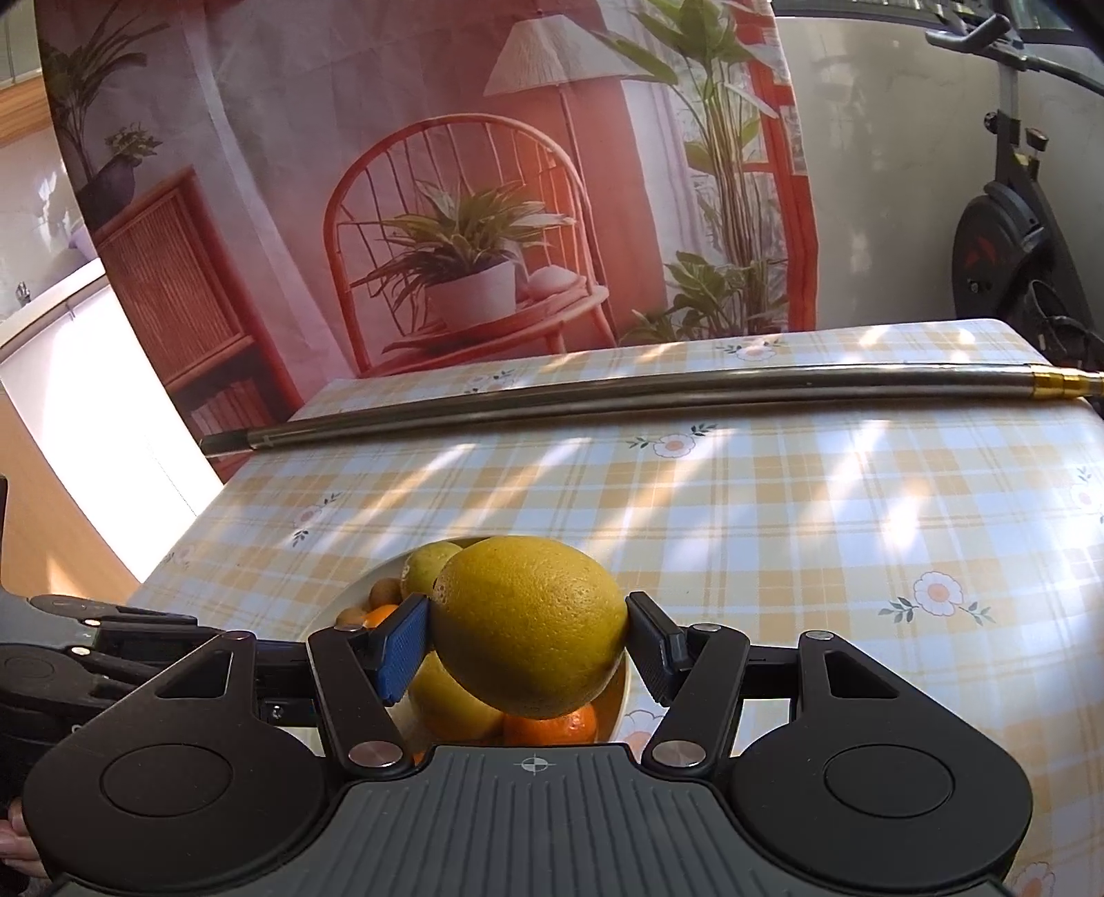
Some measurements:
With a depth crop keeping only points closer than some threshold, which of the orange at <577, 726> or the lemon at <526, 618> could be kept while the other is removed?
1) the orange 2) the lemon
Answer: 2) the lemon
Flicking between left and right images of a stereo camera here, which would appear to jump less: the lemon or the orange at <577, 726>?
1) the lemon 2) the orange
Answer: 2) the orange
